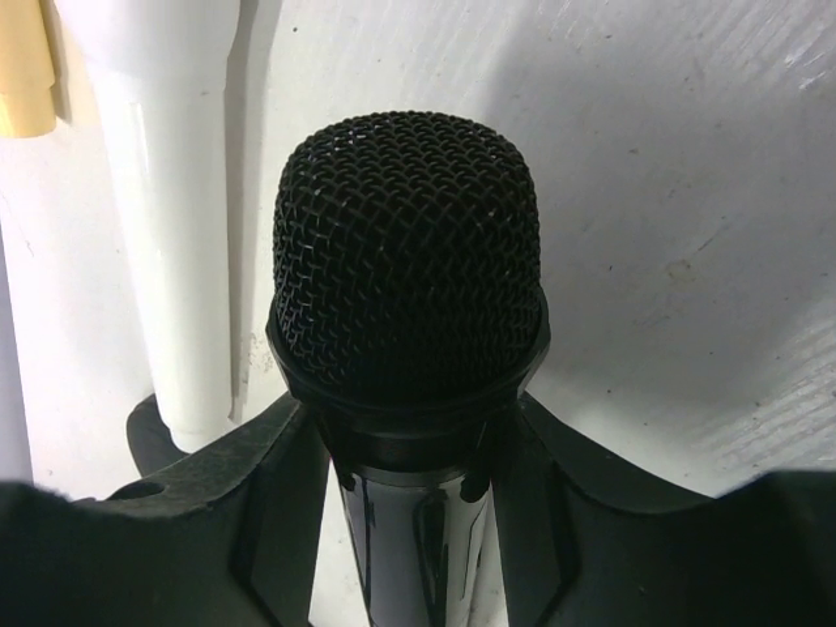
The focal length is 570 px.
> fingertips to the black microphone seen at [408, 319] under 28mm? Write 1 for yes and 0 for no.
0
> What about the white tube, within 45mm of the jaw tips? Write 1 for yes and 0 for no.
0
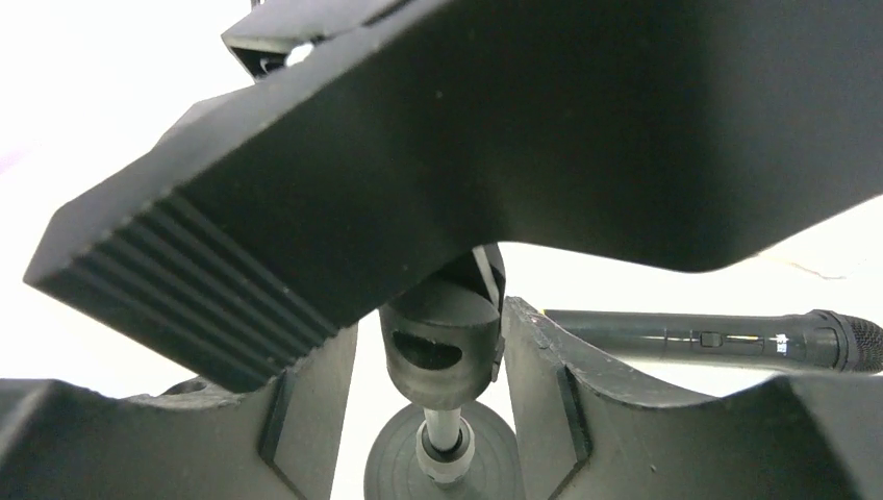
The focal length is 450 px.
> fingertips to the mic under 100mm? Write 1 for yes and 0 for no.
0
